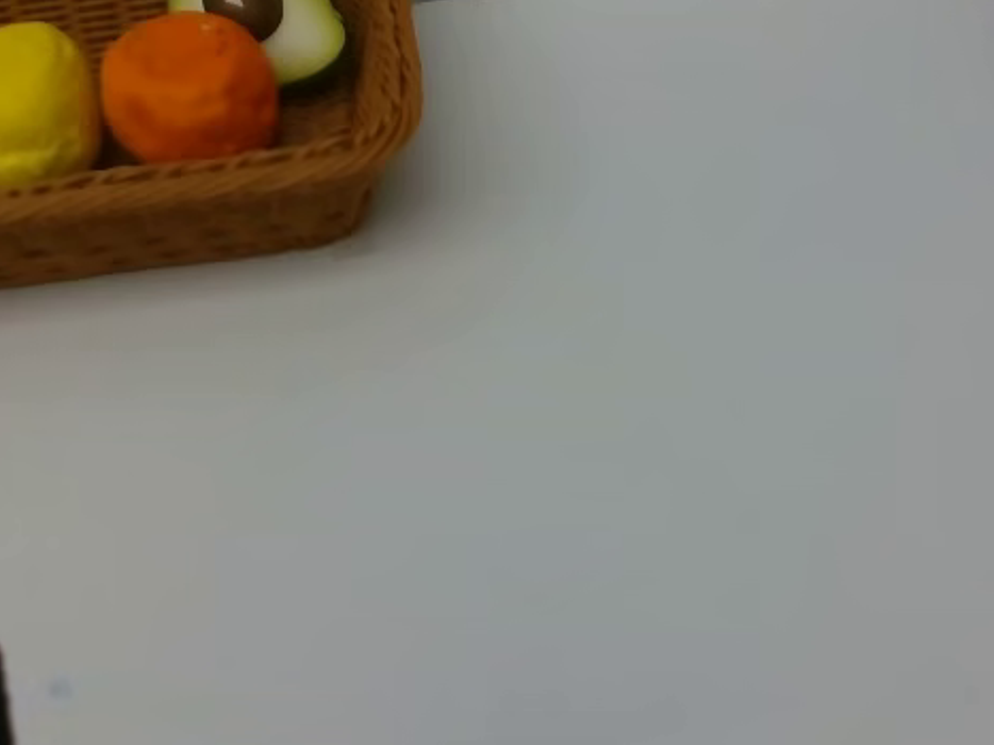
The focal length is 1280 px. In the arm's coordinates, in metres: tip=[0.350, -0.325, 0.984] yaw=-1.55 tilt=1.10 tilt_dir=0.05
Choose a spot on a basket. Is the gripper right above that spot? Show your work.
Basket: pixel (126, 228)
Spot straight below the gripper: below the image
Error right in the image ~ -0.159 m
Error up in the image ~ 0.324 m
Image right, in the arm's axes = (cos(yaw), sin(yaw)) = (cos(-1.55), sin(-1.55)) = (0.021, -1.000)
Image up, in the arm's axes = (-sin(yaw), cos(yaw)) = (1.000, 0.021)
Move = error right * image right + error up * image up = -0.159 * (0.021, -1.000) + 0.324 * (1.000, 0.021) = (0.321, 0.166) m
Target = tip + move = (0.350, -0.325) + (0.321, 0.166) = (0.671, -0.159) m
Distance to move = sqrt(0.321**2 + 0.166**2) = 0.361 m
Lined up (within 0.02 m)? 0.361 >= 0.02, so no
